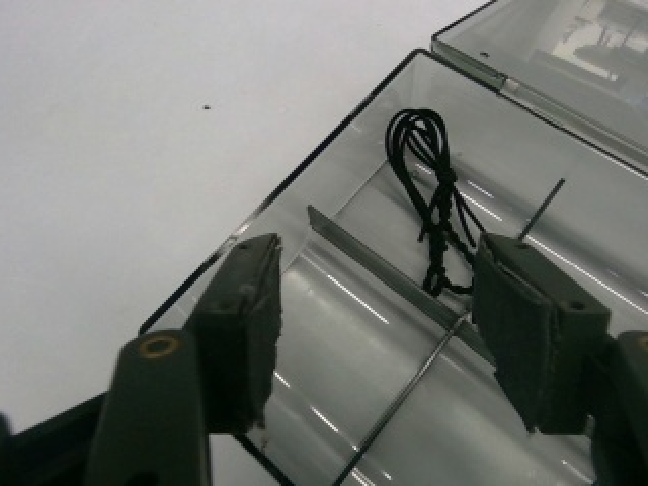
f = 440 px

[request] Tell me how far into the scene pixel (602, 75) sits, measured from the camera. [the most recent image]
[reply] 190 millimetres
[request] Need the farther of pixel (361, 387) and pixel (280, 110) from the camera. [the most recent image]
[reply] Pixel (280, 110)
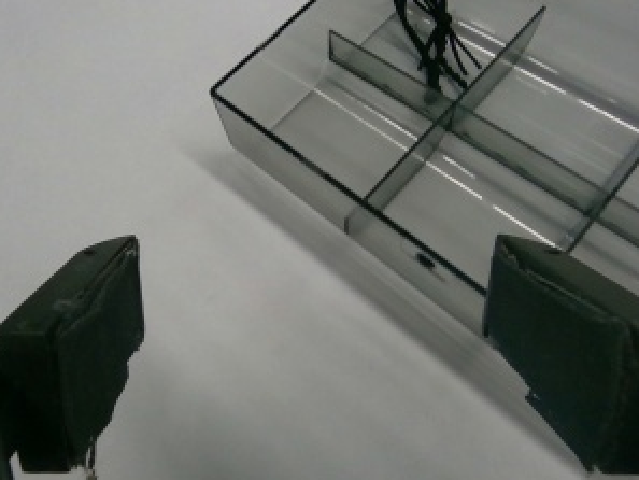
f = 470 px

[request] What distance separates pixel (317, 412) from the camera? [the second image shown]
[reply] 160 millimetres
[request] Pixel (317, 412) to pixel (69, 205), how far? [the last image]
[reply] 136 millimetres
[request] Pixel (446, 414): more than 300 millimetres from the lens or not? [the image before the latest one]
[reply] Nope
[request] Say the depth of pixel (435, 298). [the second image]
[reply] 167 millimetres
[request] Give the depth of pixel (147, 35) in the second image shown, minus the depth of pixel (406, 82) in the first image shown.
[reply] 80 millimetres
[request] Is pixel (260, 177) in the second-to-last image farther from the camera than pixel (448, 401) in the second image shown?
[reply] Yep
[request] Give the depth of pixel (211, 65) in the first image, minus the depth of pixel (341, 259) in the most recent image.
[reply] 31 millimetres
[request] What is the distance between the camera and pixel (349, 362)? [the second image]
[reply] 166 millimetres
